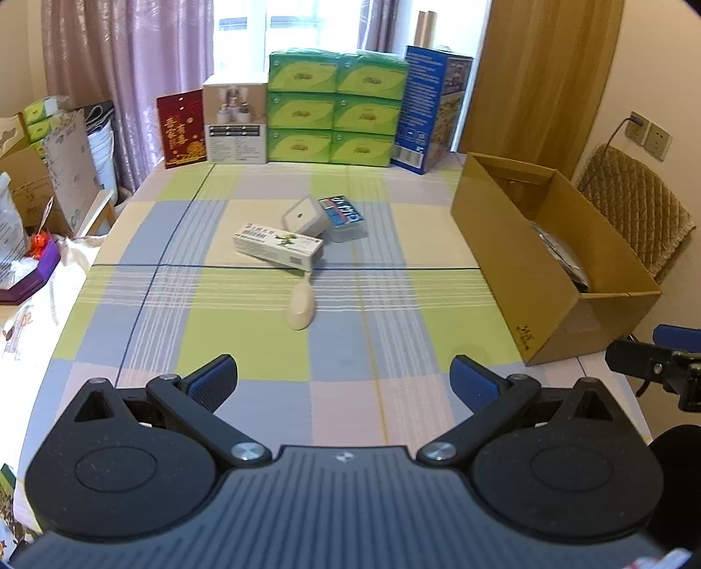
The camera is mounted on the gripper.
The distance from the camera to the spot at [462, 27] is 66.2 cm.
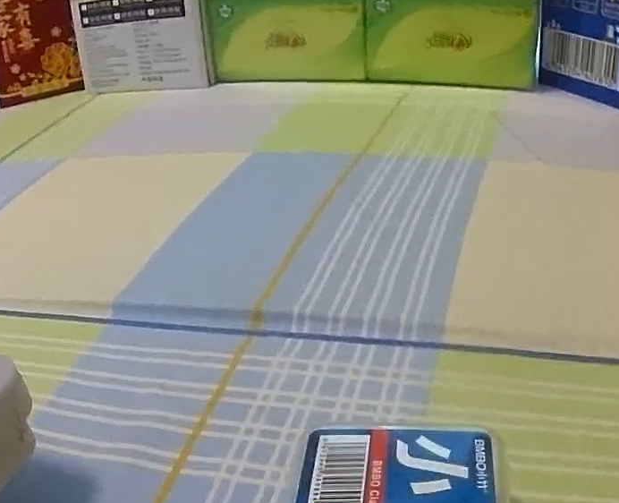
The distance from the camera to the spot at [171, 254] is 32.2 cm.
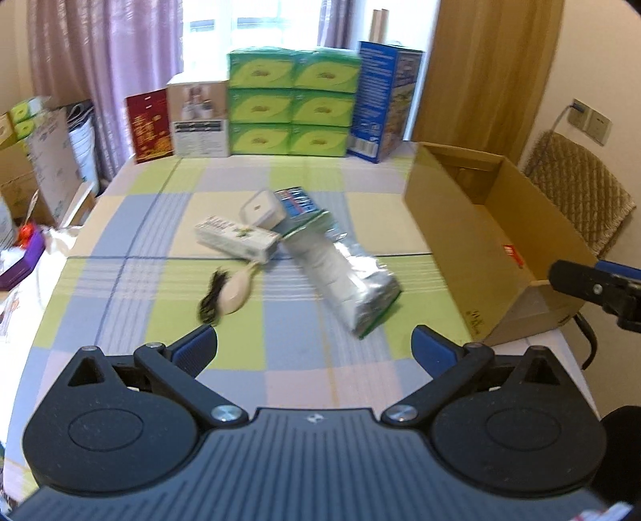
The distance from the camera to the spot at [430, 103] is 71.6 cm.
